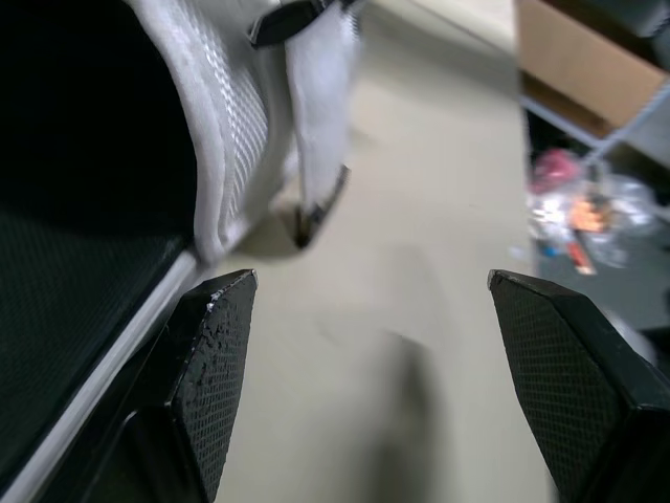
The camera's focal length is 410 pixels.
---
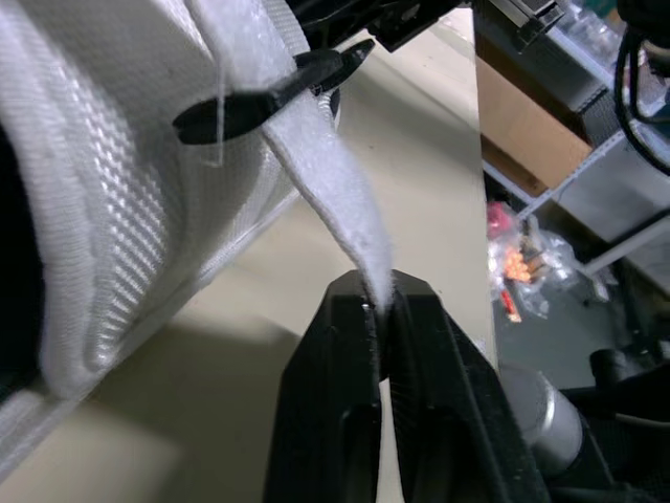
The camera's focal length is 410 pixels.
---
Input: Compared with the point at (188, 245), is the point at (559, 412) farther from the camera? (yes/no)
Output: Yes.
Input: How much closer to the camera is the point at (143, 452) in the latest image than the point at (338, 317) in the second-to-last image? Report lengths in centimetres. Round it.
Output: 3
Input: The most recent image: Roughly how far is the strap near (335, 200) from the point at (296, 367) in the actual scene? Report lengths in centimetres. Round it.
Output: 3
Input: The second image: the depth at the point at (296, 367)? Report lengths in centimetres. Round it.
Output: 7
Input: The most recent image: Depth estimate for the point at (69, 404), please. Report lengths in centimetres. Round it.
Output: 8
